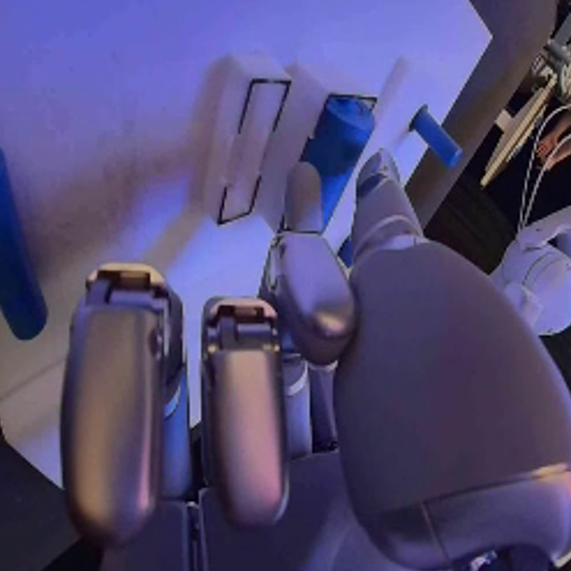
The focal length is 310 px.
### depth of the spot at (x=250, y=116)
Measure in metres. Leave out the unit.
0.103

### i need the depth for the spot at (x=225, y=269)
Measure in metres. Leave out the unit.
0.180

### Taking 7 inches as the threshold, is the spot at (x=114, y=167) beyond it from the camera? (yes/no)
No

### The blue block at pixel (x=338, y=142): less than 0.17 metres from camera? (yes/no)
Yes

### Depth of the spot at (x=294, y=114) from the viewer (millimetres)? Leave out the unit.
114

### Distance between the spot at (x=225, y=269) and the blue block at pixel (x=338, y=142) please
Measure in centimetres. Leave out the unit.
9.0

